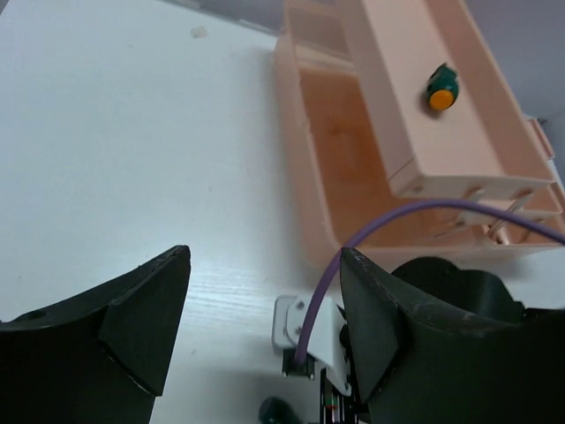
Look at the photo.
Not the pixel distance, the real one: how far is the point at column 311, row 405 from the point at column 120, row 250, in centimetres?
29 centimetres
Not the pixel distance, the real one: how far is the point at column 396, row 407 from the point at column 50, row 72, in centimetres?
57 centimetres
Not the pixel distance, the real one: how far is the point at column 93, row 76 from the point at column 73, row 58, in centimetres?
4 centimetres
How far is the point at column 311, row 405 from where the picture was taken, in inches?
16 inches
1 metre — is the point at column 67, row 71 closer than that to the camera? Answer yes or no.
yes
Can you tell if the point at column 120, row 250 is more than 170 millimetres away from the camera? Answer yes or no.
yes
